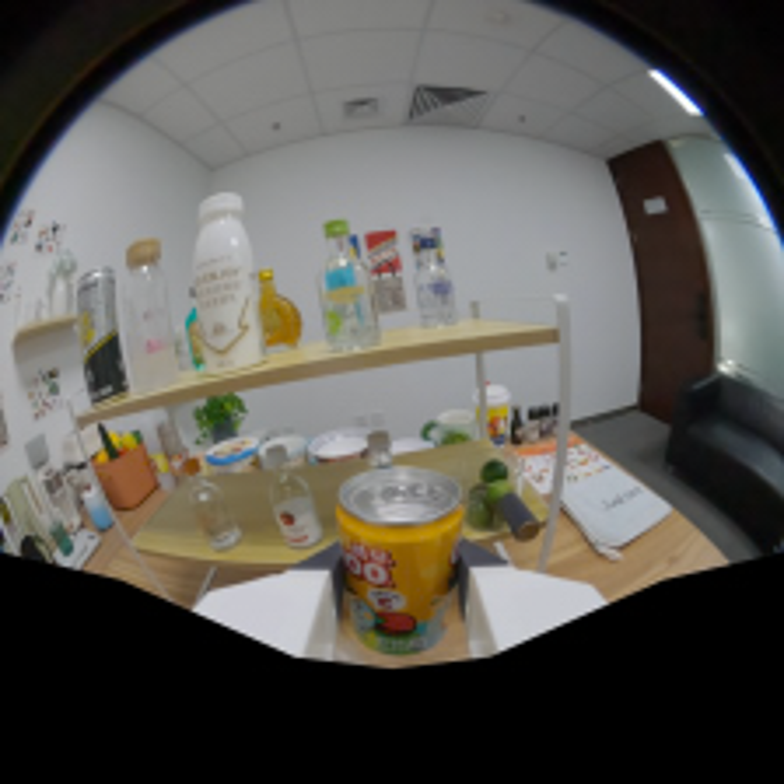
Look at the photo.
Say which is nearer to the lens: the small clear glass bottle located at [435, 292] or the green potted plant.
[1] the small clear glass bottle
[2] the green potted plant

[1]

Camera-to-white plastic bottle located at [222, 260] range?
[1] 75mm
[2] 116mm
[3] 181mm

[3]

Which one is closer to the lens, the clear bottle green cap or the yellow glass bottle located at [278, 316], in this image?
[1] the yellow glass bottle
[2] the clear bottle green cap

[2]

